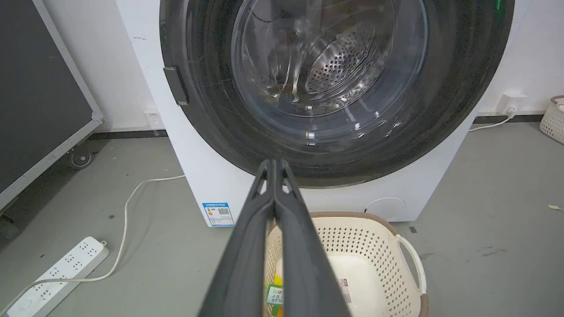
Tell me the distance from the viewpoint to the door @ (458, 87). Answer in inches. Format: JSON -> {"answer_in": 12.6}
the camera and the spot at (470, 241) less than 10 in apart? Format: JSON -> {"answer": false}
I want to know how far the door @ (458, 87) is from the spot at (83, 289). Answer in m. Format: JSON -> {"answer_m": 0.961}
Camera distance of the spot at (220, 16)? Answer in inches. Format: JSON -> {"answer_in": 11.9}
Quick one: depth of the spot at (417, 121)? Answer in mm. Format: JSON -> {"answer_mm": 365}
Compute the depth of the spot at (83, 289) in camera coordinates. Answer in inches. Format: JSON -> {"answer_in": 21.6}
